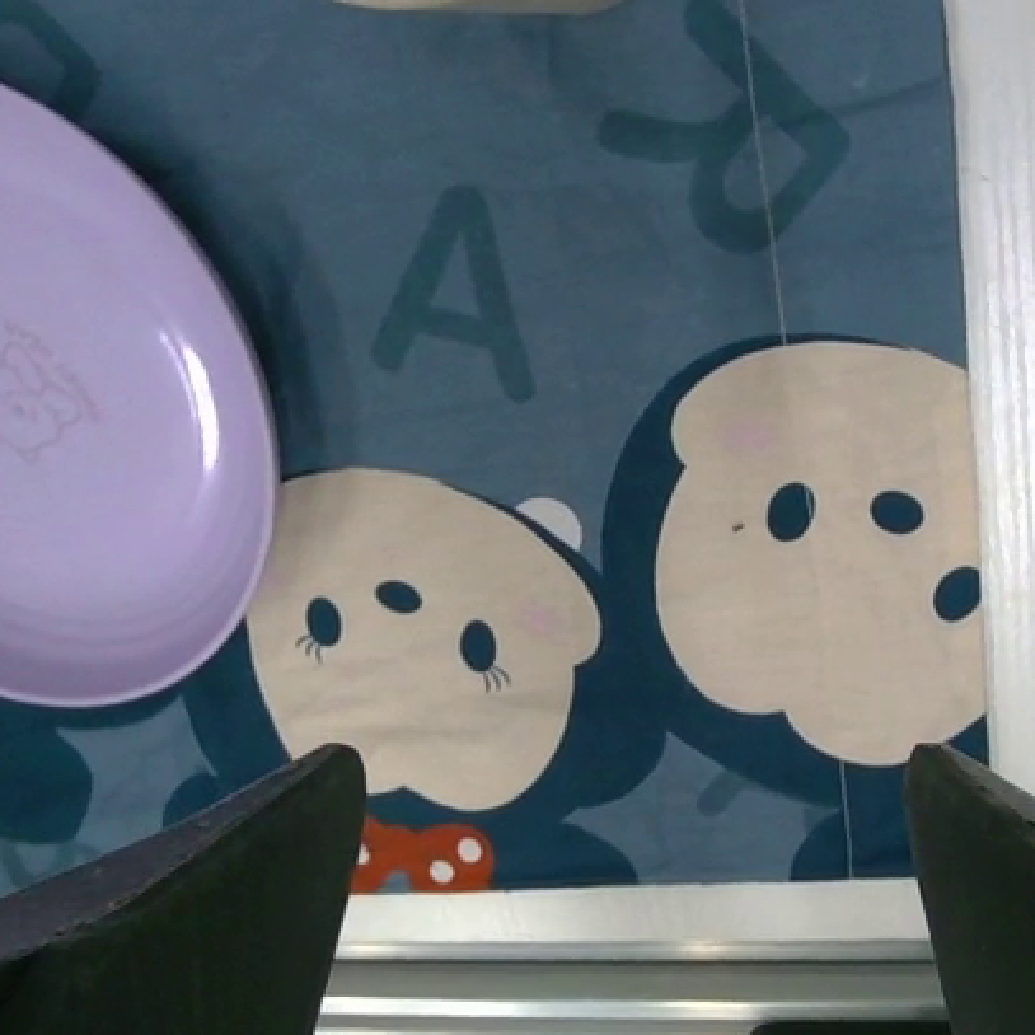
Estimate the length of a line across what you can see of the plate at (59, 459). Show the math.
True span ≈ 19.0 cm
Edges: (59, 120), (59, 705)
Span in pixels = 705 - 120 = 585 px
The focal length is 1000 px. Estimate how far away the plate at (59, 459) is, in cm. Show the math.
Depth = focal length * true span / span in pixels = 1000 * 19.0 / 585 = 32.5 cm
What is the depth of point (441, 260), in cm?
29.1
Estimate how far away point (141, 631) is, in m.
0.350
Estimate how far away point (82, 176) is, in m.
0.280
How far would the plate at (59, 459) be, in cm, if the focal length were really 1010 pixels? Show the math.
Depth = focal length * true span / span in pixels = 1010 * 19.0 / 585 = 32.8 cm
